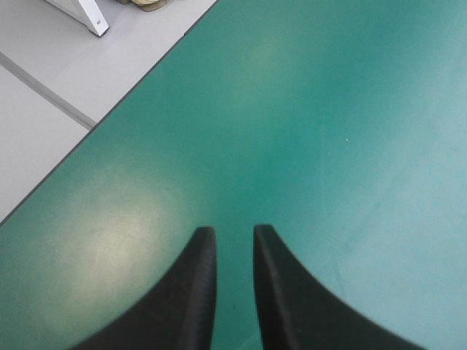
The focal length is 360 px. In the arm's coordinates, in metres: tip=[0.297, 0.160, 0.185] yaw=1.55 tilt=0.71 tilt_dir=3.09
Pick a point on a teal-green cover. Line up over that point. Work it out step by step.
Teal-green cover: at (328, 109)
Spot straight below the gripper: (230, 267)
Error right in the image ≈ 0.074 m
Error up in the image ≈ 0.109 m
Image right, in the arm's axes = (cos(yaw), sin(yaw)) = (cos(1.55), sin(1.55)) = (0.021, 1.000)
Image up, in the arm's axes = (-sin(yaw), cos(yaw)) = (-1.000, 0.021)
Move = error right × image right + error up × image up = 0.074 × (0.021, 1.000) + 0.109 × (-1.000, 0.021) = (-0.107, 0.076) m
Goal = tip + move = (0.297, 0.160) + (-0.107, 0.076) = (0.190, 0.236) m
Length of the move = √((-0.107)² + 0.076²) = 0.131 m
Lined up before moving (within 0.02 m)? 0.131 ≥ 0.02, so no
